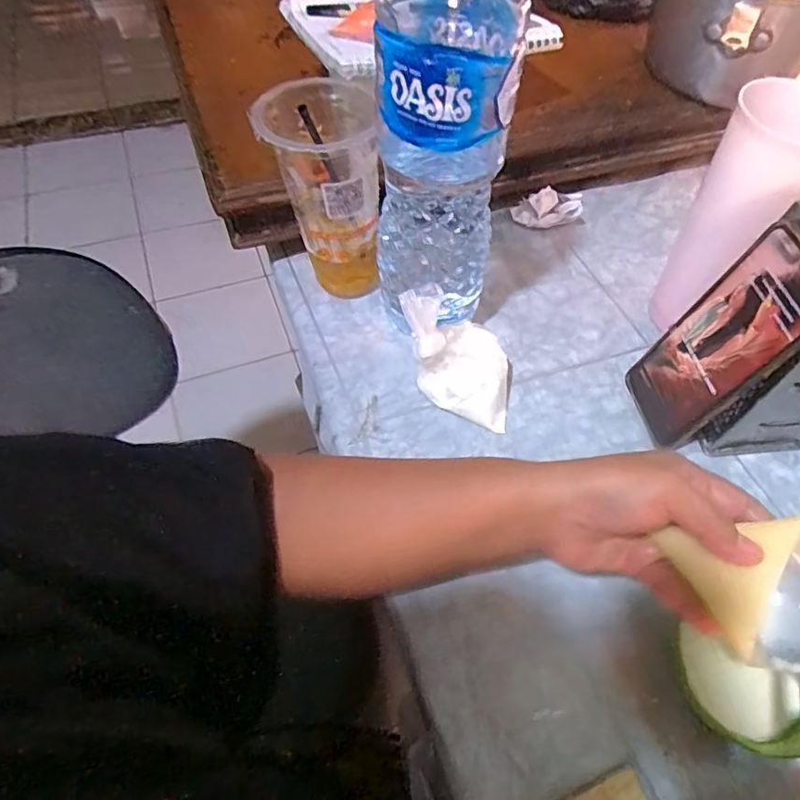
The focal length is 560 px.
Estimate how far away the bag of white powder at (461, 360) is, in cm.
42.6
